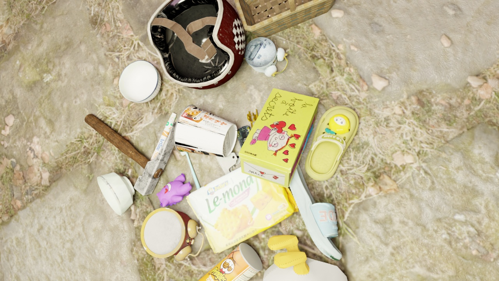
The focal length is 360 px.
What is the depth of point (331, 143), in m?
0.802
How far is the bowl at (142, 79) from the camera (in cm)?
99.5
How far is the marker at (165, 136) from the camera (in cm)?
98.0
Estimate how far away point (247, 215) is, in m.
0.831
